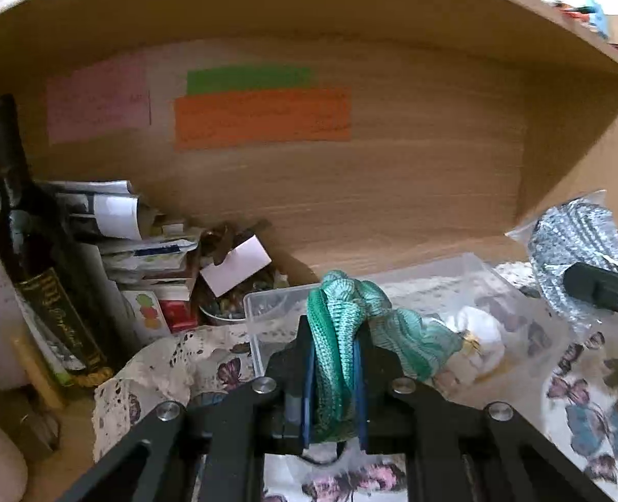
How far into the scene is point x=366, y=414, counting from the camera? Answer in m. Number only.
0.070
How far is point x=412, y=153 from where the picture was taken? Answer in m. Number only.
0.388
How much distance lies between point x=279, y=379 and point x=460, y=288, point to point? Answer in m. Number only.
0.328
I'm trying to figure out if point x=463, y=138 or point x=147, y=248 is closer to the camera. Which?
point x=147, y=248
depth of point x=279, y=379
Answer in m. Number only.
0.085
